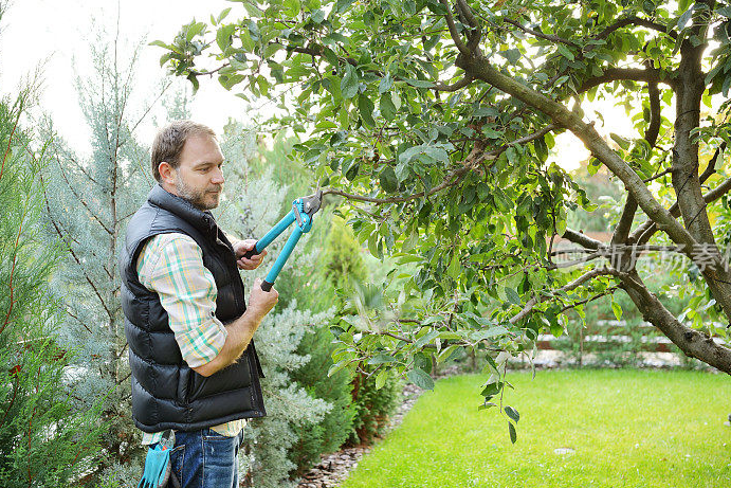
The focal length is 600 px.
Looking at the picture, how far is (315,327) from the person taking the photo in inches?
193

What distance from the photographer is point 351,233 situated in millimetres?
6148

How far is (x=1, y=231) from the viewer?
1746 mm

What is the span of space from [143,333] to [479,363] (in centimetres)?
869

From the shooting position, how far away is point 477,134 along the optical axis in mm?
2067

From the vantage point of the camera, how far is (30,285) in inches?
69.2

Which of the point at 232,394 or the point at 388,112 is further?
the point at 232,394

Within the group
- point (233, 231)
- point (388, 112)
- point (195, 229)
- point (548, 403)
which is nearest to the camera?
point (388, 112)

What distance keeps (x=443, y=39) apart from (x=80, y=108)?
1814 millimetres

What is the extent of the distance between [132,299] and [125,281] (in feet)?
0.21

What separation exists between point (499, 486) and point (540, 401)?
123 inches

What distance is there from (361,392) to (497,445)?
4.56ft

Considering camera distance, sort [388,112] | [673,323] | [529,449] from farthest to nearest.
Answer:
1. [529,449]
2. [673,323]
3. [388,112]

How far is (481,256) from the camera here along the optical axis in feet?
7.42

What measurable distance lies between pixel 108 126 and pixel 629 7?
239 cm

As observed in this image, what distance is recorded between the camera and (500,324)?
1.75 metres

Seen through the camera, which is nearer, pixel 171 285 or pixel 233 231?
pixel 171 285

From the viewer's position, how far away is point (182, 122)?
6.55 feet

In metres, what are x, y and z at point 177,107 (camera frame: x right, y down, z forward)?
(-1.03, -0.75, 3.32)

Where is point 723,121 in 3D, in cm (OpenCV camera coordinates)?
(145, -50, 245)

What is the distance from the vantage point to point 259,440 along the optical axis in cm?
386

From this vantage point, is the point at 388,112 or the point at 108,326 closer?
the point at 388,112

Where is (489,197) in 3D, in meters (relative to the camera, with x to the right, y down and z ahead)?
(0.44, -0.17, 2.16)
